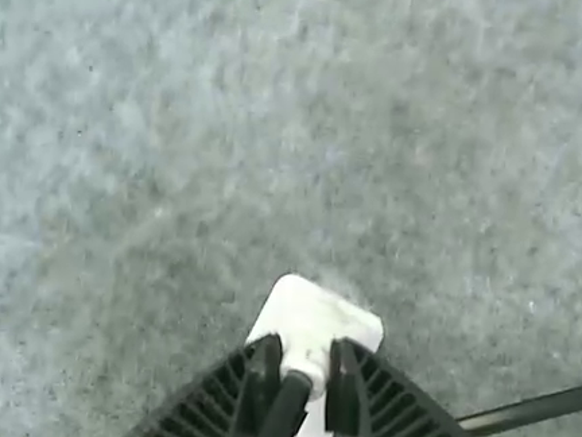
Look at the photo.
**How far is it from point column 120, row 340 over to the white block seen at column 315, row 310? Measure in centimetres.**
6.1 centimetres

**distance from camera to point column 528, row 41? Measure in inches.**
7.2 inches

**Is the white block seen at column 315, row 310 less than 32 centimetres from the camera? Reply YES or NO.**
YES

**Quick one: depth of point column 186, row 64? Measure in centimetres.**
18.8 centimetres

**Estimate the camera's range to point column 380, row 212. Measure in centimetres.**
17.6 centimetres

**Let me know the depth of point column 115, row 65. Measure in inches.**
7.5 inches

